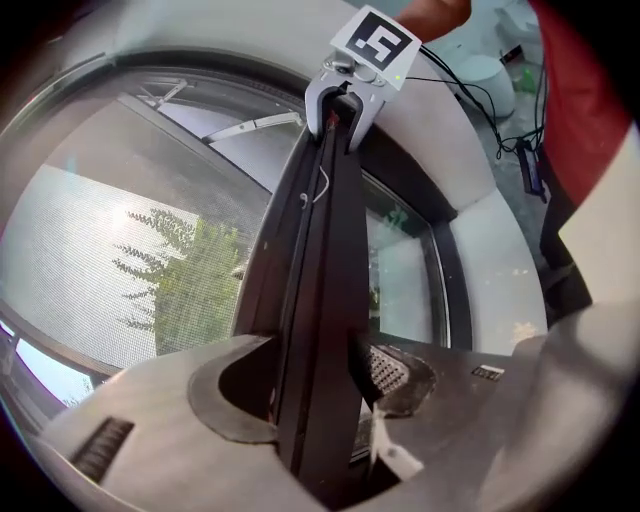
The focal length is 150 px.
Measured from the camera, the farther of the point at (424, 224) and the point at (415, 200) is the point at (424, 224).
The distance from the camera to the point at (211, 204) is 16.1 inches.
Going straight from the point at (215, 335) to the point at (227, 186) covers 19.1 inches.
